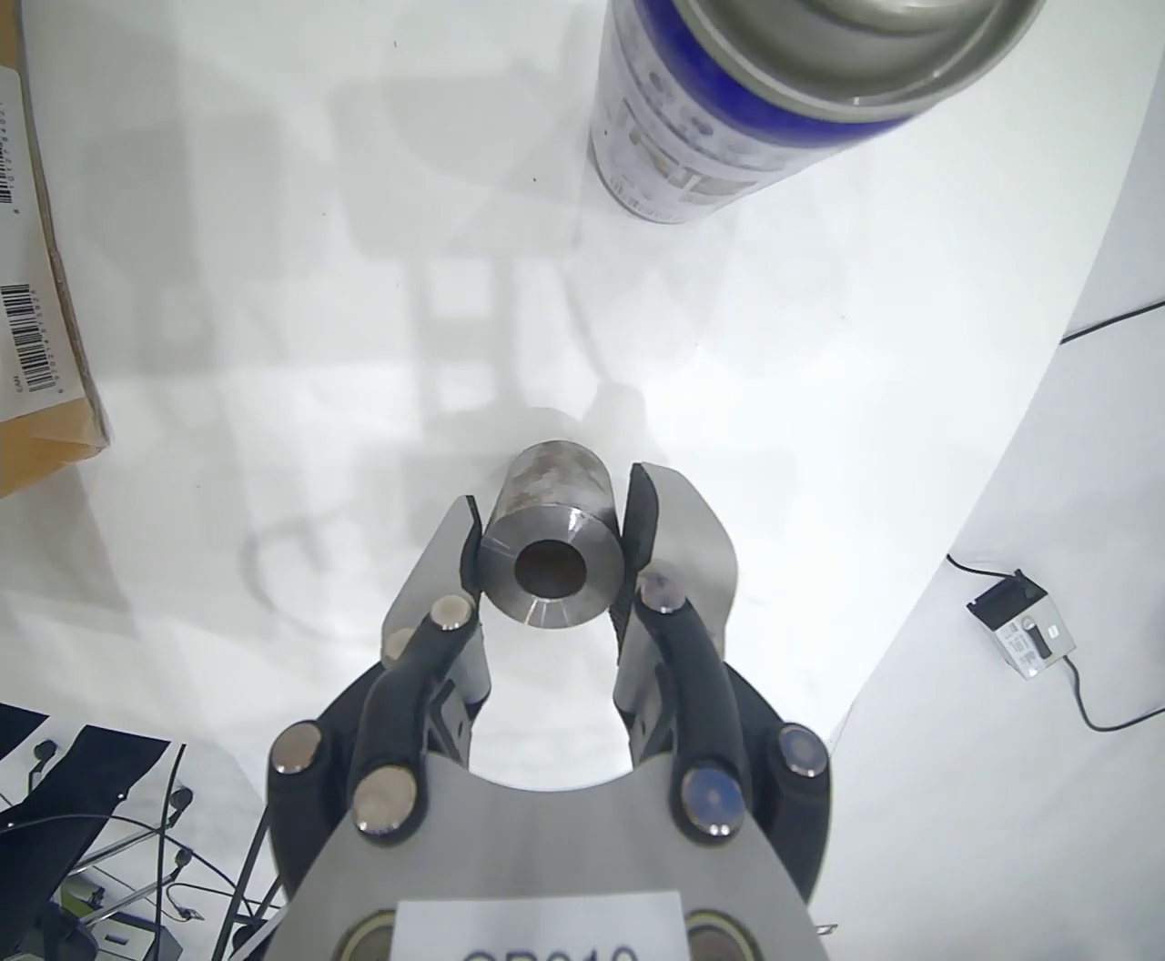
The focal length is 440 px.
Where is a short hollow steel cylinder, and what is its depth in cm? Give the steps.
Position in the image: (551, 537)
Endpoints: (484, 534), (617, 534)
Apparent span = 617 - 484 = 133 px
Actual span ≈ 3.1 cm
Distance from the camera = focal length * actual span / apparent span = 440 * 3.1 / 133 = 10.3 cm
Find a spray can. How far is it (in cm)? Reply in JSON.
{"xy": [728, 110], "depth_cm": 4.7}
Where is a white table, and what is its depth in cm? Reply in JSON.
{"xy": [274, 227], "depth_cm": 12.3}
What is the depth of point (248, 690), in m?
0.21
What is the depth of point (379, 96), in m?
0.11
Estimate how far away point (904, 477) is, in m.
0.15
